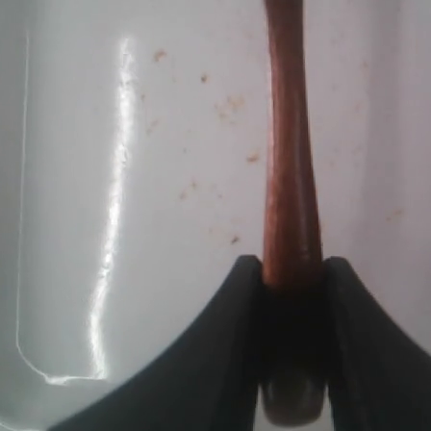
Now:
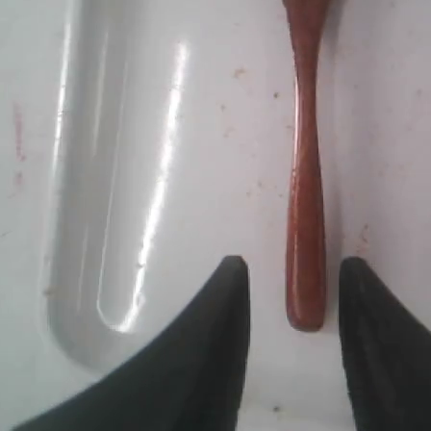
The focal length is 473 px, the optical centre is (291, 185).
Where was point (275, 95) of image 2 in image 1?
[203, 78]
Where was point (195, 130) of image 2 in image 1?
[114, 126]
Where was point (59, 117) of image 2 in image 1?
out of view
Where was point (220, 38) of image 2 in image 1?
[134, 17]
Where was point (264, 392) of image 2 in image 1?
hidden
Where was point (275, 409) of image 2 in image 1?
out of view
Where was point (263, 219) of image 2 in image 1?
[201, 224]
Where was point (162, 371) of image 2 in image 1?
on the gripper
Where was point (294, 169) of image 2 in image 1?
moved
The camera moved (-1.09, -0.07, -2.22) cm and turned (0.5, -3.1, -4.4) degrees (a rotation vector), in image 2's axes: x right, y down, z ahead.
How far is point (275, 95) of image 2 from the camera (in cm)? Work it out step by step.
Same point in image 1: (203, 78)
Lens distortion: small
Corrected for the turn = (203, 78) rotated by (-0.5, 3.1, 4.4) degrees = (238, 78)
Shift in x = 238 − 275 = -37 px
Pixels from centre = 238 − 291 = -53 px
Depth = (focal length × move right − pixels from centre × move ahead) ÷ shift = (473 × (-1.09) − (-53) × (-2.22)) ÷ (-37) = (-515.57 − 117.66) ÷ (-37) = -633.23 ÷ (-37) = 17.1 cm
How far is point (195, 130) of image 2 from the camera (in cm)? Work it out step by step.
Same point in image 1: (114, 126)
Lens distortion: small
Corrected for the turn = (114, 126) rotated by (-0.5, 3.1, 4.4) degrees = (148, 119)
Shift in x = 148 − 195 = -47 px
Pixels from centre = 148 − 291 = -143 px
Depth = (focal length × move right − pixels from centre × move ahead) ÷ shift = (473 × (-1.09) − (-143) × (-2.22)) ÷ (-47) = (-515.57 − 317.46) ÷ (-47) = -833.03 ÷ (-47) = 17.7 cm
